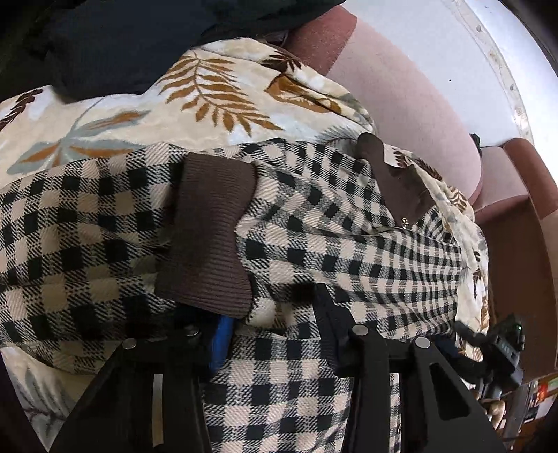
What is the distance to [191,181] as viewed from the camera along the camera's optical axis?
0.114 m

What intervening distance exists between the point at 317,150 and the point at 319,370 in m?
0.211

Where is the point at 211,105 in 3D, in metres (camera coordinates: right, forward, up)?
(-0.067, 0.183, 0.130)

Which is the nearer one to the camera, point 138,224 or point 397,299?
point 138,224

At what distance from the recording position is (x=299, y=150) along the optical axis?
199 millimetres

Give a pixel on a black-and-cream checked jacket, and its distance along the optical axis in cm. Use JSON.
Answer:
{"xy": [348, 244], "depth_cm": 17.6}

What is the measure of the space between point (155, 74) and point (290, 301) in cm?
26.1

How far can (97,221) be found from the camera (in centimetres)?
9.3

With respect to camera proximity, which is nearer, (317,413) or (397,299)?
(317,413)

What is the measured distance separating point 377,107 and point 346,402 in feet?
1.650

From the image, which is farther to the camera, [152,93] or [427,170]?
[427,170]

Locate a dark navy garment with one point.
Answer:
(122,42)

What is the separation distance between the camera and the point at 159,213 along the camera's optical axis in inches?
4.55

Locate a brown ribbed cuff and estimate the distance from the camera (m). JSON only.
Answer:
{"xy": [209, 237], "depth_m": 0.104}

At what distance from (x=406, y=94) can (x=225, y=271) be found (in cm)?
51.5

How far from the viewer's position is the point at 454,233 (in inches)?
16.48

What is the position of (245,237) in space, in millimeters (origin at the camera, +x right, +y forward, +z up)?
(-19, 124, -3)

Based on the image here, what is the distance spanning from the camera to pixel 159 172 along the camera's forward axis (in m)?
0.111

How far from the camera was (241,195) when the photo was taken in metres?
0.126

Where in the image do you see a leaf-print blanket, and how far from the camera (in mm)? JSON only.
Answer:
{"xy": [209, 91], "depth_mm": 189}

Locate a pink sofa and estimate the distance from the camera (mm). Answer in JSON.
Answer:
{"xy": [411, 105], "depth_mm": 356}

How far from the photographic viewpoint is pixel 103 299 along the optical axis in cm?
7.9
